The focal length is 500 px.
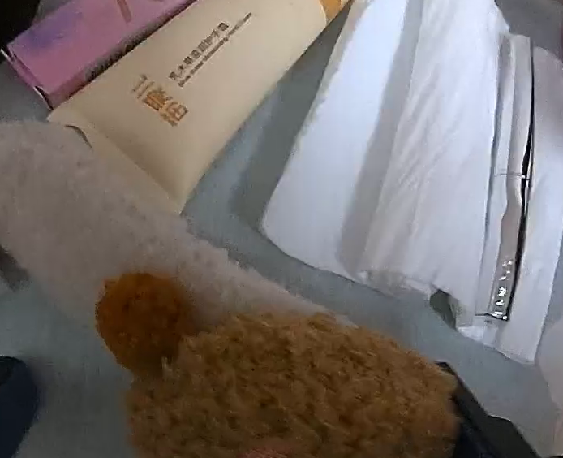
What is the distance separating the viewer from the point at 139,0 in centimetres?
13.3

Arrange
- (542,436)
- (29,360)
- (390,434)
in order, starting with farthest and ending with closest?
(542,436) > (29,360) > (390,434)

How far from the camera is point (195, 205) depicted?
0.453ft

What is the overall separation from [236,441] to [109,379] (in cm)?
5.5

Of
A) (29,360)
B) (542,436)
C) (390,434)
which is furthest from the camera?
(542,436)

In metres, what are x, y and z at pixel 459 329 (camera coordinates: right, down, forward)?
(0.057, 0.031, 0.150)

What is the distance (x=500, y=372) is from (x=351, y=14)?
132mm

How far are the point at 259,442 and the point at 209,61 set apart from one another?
0.315 ft

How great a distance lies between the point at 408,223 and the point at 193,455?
96 millimetres

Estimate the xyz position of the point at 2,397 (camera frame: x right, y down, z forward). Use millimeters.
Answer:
(-56, 35, 87)

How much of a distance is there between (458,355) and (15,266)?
13.4 centimetres

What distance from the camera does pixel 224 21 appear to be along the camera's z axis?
133 mm

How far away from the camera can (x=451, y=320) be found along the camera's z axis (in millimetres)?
152

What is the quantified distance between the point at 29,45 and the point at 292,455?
12.2 centimetres

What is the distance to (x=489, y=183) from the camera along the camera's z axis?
160mm

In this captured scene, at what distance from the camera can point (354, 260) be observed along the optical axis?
0.476 feet

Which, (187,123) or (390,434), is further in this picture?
(187,123)

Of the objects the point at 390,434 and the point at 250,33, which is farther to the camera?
the point at 250,33

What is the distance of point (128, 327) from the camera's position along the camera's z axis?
82mm

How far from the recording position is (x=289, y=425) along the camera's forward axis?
0.253 feet

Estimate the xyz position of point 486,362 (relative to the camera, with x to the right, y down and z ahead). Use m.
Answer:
(0.069, 0.043, 0.152)

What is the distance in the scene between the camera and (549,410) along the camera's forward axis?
0.155 meters
